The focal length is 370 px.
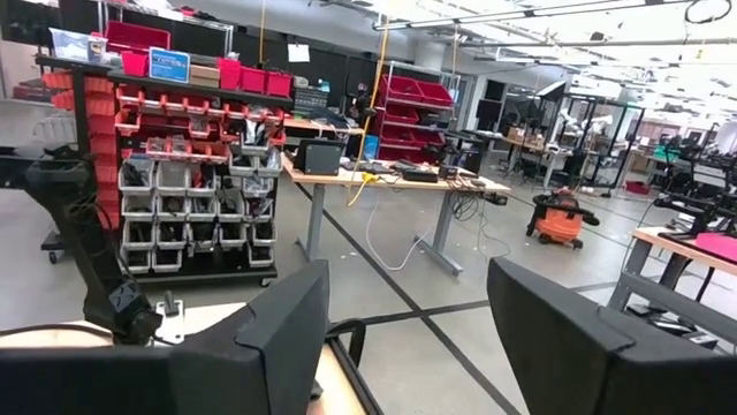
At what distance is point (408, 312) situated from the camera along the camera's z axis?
2506 mm

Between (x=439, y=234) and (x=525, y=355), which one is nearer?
(x=525, y=355)

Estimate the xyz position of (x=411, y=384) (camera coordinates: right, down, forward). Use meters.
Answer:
(0.213, 0.886, 1.885)

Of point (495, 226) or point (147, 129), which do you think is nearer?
point (147, 129)

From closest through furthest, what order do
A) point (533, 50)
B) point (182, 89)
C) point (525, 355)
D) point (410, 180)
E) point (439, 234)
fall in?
point (525, 355)
point (182, 89)
point (410, 180)
point (439, 234)
point (533, 50)

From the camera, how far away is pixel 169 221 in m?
2.155

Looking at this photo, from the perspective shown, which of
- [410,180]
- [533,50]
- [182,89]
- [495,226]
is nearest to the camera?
[182,89]

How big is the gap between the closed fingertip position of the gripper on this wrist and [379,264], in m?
3.024

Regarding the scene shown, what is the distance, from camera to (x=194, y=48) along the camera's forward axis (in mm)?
3713

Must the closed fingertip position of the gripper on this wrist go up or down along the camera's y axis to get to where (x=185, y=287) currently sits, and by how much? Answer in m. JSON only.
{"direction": "down", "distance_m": 0.460}

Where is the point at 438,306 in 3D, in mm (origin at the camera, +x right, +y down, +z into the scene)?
(486, 684, 2650)

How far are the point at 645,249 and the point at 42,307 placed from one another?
343.4 cm

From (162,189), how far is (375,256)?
1761 mm

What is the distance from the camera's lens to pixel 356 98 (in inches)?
210.33

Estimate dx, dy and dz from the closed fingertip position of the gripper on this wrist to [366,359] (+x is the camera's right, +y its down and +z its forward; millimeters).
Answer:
(-27, 790, 1905)

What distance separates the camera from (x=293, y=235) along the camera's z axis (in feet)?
10.825

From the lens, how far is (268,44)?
501.7cm

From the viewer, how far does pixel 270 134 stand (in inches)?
89.28

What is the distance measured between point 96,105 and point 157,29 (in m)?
1.894

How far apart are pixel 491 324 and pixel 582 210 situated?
2.382m

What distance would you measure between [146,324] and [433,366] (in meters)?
1.729

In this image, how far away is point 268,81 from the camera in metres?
2.181

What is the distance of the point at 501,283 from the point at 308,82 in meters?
5.639

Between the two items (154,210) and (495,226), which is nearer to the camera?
(154,210)

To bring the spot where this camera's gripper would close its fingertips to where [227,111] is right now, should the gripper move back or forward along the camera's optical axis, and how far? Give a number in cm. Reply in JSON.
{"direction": "forward", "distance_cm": 200.7}

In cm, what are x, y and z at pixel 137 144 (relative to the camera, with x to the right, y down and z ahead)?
(-128.2, -36.0, 203.8)

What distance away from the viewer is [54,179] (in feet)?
1.403
